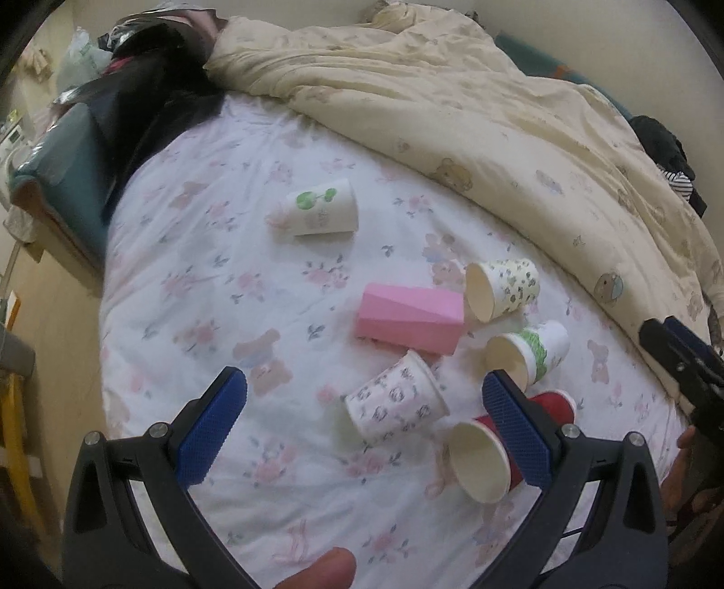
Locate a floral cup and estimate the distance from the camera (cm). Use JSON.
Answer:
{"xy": [396, 403], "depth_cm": 20.1}

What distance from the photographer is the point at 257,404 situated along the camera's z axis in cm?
23.7

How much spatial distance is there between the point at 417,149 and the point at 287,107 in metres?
0.33

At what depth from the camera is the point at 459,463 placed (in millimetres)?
223

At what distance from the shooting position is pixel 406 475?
22.0cm

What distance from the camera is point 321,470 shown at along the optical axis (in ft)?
0.70

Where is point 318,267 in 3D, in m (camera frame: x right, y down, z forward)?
(-0.052, -0.026, 0.319)

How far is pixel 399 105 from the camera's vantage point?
38.5 cm

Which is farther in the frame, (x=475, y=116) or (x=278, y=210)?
(x=475, y=116)

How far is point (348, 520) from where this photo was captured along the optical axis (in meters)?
0.19

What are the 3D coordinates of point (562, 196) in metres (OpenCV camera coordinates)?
(0.293, -0.138, 0.317)

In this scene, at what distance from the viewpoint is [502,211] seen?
35.2 centimetres

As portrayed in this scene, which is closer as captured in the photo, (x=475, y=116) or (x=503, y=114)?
(x=475, y=116)

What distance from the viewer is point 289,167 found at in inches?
15.30

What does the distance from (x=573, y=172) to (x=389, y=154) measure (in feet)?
1.16

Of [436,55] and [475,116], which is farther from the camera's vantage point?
[436,55]

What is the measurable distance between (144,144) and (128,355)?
0.47 m

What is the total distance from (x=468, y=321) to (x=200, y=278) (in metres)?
0.32
